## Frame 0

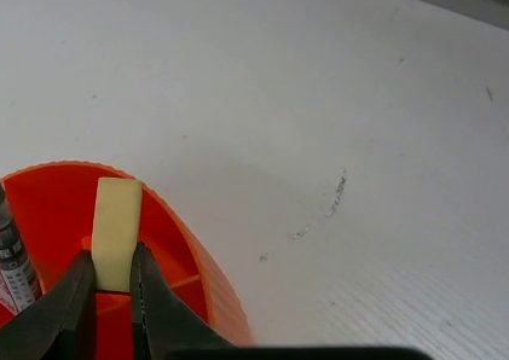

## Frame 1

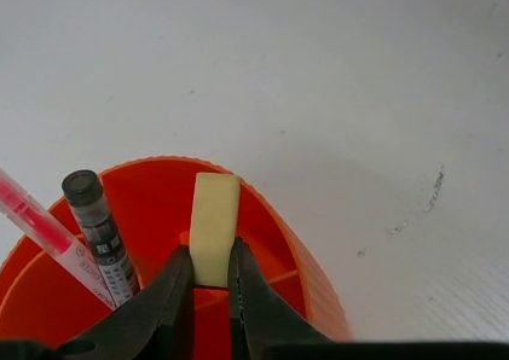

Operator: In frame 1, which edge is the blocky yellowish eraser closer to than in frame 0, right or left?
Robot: right
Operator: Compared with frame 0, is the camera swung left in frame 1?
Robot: yes
